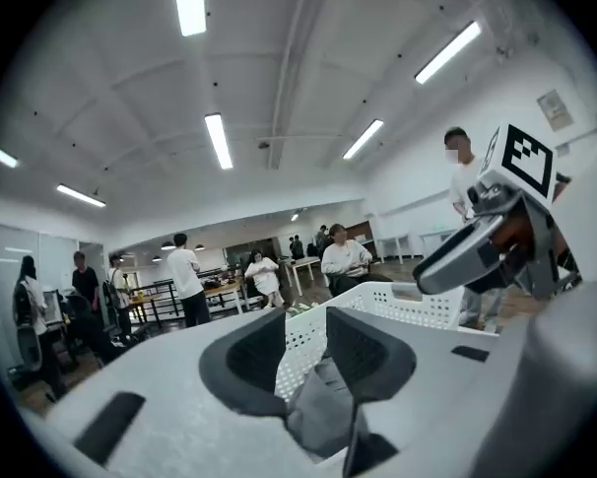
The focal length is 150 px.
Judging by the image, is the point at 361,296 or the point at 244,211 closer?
the point at 361,296

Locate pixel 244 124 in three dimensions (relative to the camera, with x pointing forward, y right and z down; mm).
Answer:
(2380, -1067, -2222)

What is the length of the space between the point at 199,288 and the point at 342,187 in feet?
14.411

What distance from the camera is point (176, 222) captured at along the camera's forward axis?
3.125m

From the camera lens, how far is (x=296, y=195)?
3982mm

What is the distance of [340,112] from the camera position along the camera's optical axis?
7.780ft

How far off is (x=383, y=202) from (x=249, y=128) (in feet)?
13.234

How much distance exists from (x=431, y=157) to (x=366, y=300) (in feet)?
12.814

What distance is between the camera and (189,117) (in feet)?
5.993

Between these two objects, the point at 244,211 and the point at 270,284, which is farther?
the point at 244,211

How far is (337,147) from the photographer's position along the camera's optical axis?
3433 millimetres

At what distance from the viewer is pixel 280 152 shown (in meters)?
3.171

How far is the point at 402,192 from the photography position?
3.326 meters

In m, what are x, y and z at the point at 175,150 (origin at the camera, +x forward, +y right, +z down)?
(2.409, -2.685, -1.903)

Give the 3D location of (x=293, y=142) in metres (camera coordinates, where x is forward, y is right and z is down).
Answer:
(3.064, -0.140, -2.234)

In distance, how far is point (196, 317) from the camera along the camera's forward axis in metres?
1.740

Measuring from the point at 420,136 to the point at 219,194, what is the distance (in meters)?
5.074

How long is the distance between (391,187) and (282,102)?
344.3 cm

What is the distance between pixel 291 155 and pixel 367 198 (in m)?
2.848

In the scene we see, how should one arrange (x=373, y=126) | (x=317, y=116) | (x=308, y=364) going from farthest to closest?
(x=317, y=116)
(x=373, y=126)
(x=308, y=364)

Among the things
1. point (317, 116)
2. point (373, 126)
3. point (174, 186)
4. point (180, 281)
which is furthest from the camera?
point (174, 186)

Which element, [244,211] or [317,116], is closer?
[317,116]

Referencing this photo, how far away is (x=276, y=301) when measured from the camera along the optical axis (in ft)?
7.930
